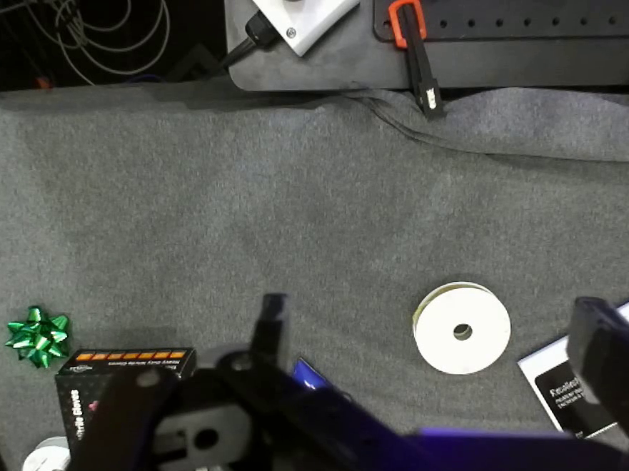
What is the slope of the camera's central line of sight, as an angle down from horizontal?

76 deg

